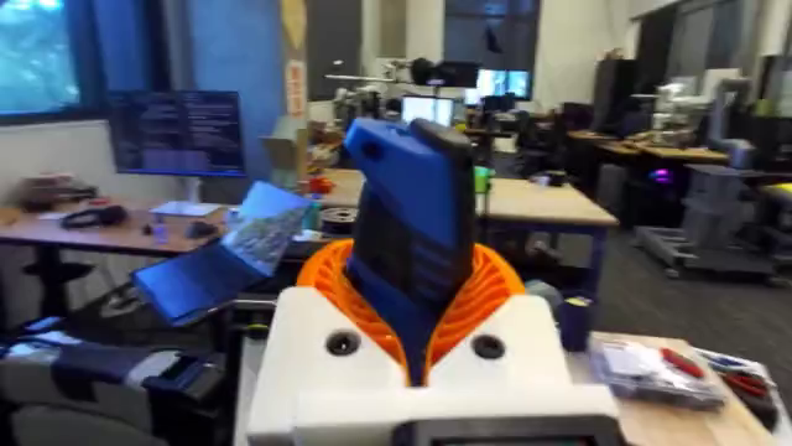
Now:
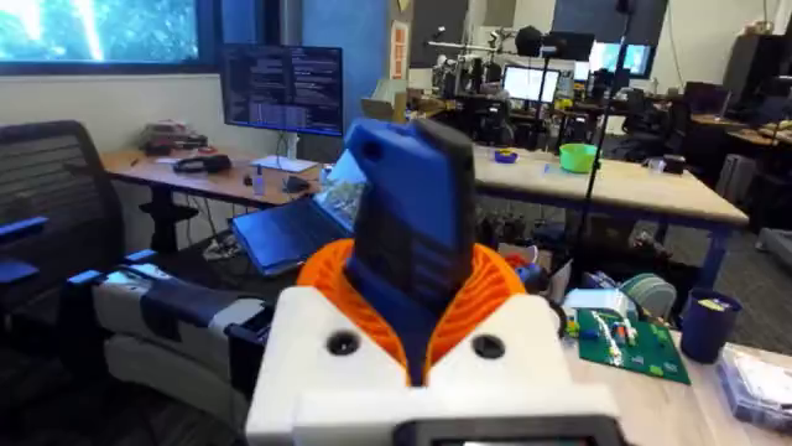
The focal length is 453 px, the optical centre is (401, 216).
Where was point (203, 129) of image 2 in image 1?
[92, 180]
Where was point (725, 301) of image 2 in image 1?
[588, 297]
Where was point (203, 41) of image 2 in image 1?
[84, 86]
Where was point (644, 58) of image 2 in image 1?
[525, 83]
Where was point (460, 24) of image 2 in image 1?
[356, 57]
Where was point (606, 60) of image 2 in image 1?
[494, 85]
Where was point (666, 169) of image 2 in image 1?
[550, 183]
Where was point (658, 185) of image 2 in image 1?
[544, 198]
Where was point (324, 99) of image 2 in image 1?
[224, 141]
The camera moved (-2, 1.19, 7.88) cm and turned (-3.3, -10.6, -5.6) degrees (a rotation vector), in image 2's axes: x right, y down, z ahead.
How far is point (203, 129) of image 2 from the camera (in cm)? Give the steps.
Match in image 1: (92, 180)
Lens distortion: small
Corrected for the turn = (92, 180) rotated by (3.3, 10.6, 5.6) degrees = (206, 135)
Shift in y = 135 - 129 = 6 px, too small to triangulate
Depth ≈ 266.9 cm
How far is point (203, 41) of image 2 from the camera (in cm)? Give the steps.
Match in image 1: (84, 86)
Lens distortion: small
Corrected for the turn = (84, 86) rotated by (3.3, 10.6, 5.6) degrees = (205, 48)
Shift in y = 48 - 41 = 7 px, too small to triangulate
Depth ≈ 270.2 cm
